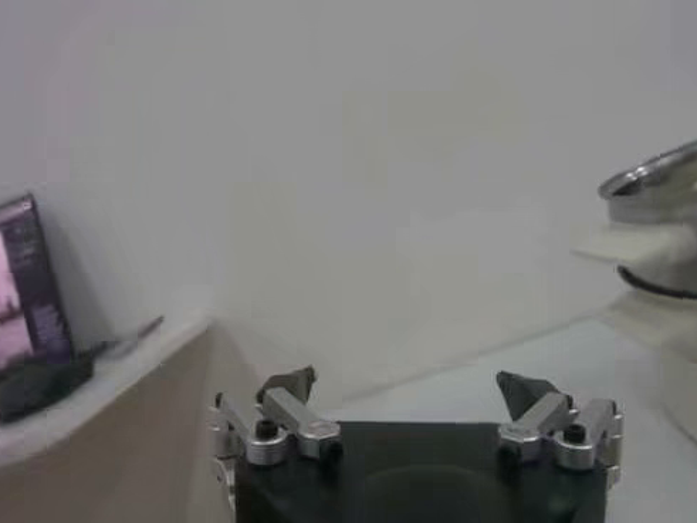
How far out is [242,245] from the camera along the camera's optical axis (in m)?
0.70

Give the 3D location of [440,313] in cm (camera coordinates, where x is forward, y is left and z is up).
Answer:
(68.2, -13.7, -7.7)

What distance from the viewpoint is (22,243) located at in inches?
27.18

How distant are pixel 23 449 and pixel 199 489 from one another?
0.43 m

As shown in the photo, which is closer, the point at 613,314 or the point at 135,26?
the point at 613,314

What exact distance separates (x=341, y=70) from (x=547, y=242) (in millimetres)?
378

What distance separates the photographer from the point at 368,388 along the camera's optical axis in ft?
2.32

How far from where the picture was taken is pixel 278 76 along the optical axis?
654 millimetres

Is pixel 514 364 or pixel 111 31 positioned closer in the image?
pixel 514 364

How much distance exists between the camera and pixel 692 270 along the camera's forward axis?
277 millimetres

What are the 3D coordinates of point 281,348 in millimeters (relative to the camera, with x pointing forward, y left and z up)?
(715, 99, -132)

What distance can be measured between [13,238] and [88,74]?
252 mm

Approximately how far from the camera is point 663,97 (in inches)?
24.06

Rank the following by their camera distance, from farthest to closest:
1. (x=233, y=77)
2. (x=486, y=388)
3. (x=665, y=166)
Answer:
(x=233, y=77), (x=486, y=388), (x=665, y=166)

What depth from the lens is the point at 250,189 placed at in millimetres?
685

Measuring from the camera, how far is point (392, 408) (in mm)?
631

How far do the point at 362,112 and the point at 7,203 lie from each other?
0.52 m

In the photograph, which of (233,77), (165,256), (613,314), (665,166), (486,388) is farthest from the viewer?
(165,256)

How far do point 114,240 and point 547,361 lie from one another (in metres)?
0.64

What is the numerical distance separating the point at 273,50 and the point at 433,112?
23.6 centimetres

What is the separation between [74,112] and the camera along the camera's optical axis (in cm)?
69.3

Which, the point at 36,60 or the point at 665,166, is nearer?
the point at 665,166

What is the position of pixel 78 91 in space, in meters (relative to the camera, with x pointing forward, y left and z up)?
(0.688, 0.377, 0.238)
